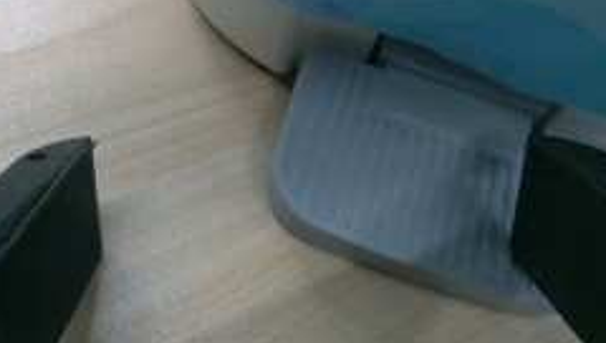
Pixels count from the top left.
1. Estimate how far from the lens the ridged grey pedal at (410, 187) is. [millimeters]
106 mm
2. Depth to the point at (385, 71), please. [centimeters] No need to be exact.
12 cm
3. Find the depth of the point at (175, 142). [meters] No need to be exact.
0.12 m
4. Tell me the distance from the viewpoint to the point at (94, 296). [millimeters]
99 mm
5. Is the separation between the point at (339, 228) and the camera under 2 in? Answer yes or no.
no
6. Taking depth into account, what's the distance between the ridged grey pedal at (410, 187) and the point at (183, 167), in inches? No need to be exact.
2 in
